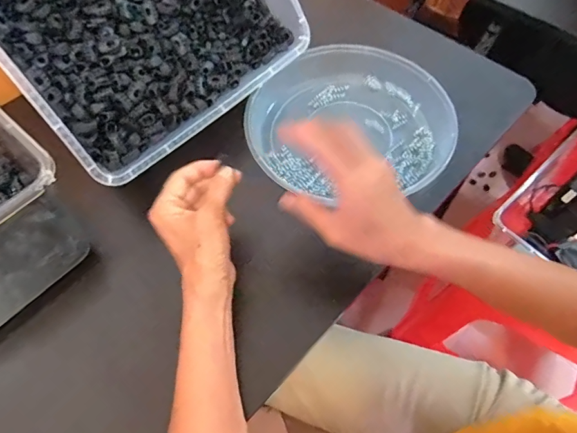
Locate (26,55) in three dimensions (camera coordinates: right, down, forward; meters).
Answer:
(-0.254, -0.157, 0.397)

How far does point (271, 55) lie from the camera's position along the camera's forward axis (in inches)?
19.27

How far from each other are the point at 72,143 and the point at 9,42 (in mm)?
124

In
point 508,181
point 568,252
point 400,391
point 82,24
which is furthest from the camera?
point 508,181

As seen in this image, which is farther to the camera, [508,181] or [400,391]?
[508,181]

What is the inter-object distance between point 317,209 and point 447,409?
1.025ft

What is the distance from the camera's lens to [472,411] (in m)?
0.47

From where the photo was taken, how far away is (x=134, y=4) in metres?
0.46

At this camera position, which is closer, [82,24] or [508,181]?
[82,24]

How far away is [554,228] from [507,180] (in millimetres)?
722

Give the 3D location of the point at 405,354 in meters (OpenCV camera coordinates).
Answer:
(0.146, 0.173, 0.512)

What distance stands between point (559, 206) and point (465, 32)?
0.39 meters

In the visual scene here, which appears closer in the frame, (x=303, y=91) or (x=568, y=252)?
(x=303, y=91)

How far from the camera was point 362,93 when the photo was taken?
0.54m

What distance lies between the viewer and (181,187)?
37.1 cm

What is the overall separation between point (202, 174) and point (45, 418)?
0.34m

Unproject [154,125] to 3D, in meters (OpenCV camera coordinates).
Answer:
(-0.138, -0.094, 0.423)

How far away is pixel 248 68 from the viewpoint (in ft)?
1.59

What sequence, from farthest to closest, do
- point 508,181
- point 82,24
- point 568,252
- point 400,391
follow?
point 508,181 > point 568,252 > point 400,391 > point 82,24

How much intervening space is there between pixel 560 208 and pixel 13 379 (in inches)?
34.11

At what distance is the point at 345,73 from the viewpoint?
54.3 centimetres

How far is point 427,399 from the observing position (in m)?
0.48

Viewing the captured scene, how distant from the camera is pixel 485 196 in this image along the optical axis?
139.9cm
